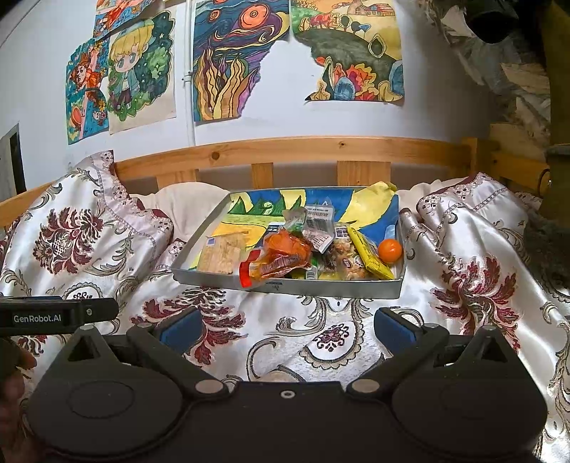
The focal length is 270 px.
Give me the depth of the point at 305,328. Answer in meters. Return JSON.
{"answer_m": 0.303}
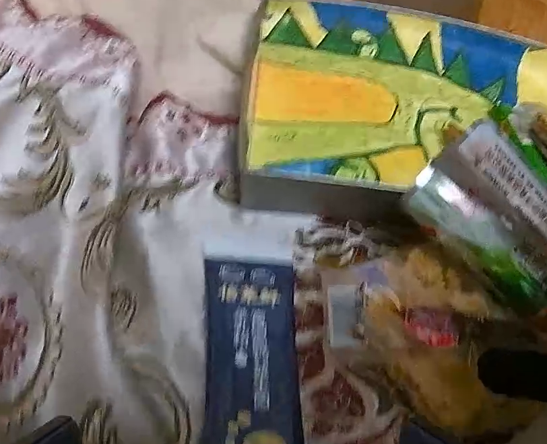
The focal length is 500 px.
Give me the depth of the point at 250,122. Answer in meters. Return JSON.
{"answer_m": 0.339}
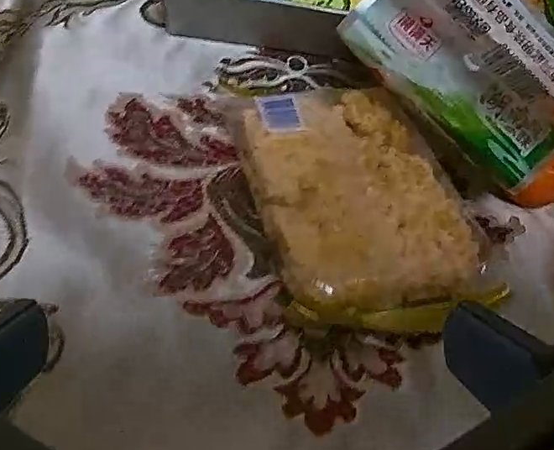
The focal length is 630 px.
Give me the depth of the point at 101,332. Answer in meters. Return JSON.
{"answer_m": 0.183}
